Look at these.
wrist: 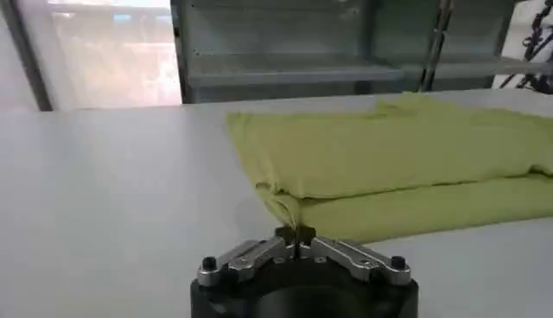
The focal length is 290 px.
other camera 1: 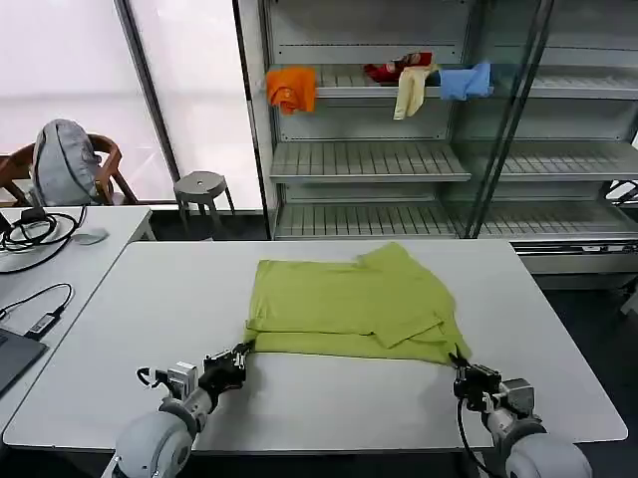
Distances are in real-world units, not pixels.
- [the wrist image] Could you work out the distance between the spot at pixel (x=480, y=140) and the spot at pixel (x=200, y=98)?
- 4.0ft
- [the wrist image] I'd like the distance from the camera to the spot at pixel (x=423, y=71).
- 3.8ft
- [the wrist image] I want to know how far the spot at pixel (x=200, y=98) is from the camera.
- 4.5ft
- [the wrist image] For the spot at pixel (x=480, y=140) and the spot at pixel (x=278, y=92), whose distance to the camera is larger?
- the spot at pixel (x=278, y=92)
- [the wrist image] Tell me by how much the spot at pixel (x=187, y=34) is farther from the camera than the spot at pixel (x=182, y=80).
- 1.2ft
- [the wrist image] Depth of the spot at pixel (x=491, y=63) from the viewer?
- 4.5ft
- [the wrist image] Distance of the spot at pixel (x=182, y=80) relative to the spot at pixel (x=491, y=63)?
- 4.7ft
